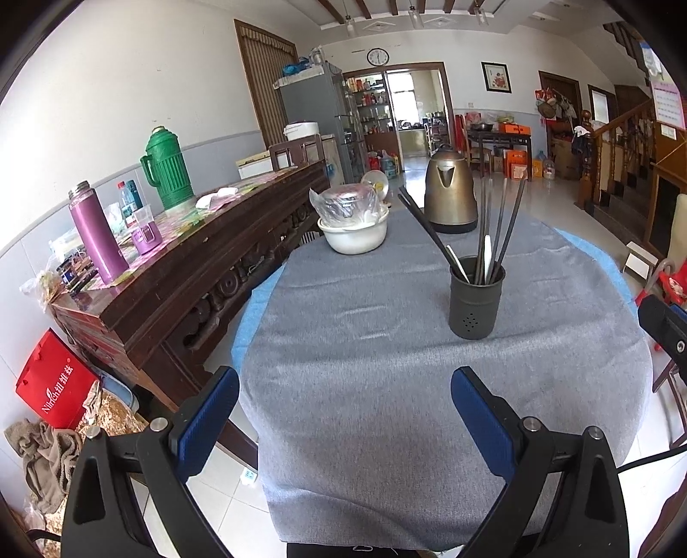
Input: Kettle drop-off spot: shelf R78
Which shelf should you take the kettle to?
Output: The kettle should go to shelf R78.
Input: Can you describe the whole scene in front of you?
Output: I'm at a table covered with a grey cloth, which holds a kettle, a dark holder with chopsticks and other thin sticks, and a white bowl with a plastic-wrapped item. To the left is a carved dark wooden sideboard with a green thermos, a purple bottle and various small items on it. Behind the table, the room has a fridge, a wall clock, a doorway into another room and a wooden staircase on the right.
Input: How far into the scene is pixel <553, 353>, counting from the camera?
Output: Roughly 29 centimeters.
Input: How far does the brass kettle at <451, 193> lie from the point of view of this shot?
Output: Roughly 59 centimeters.
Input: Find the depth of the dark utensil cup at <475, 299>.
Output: Roughly 31 centimeters.
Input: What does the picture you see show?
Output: It shows a home interior with a cloth-covered table in front, a carved wooden sideboard on the left and a staircase on the right.
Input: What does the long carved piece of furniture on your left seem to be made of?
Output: It seems to be made of dark wood.
